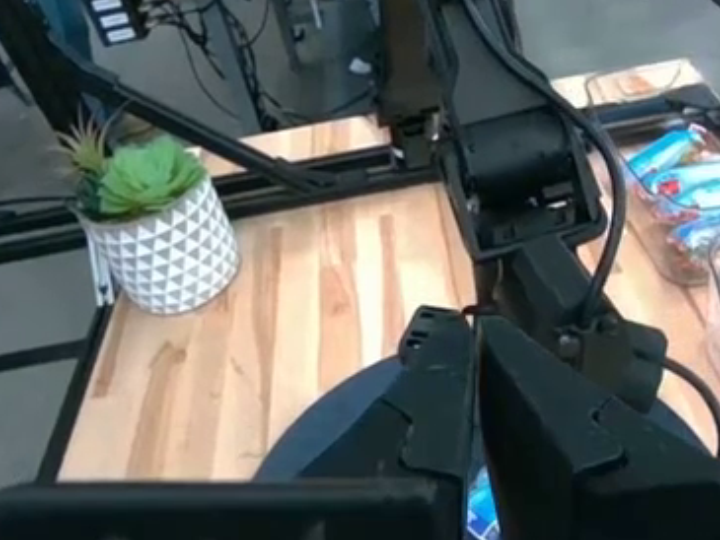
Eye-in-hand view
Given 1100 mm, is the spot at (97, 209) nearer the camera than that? Yes
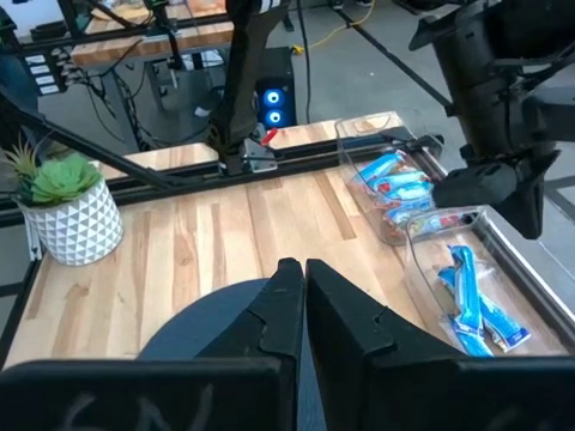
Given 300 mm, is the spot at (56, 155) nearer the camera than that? No
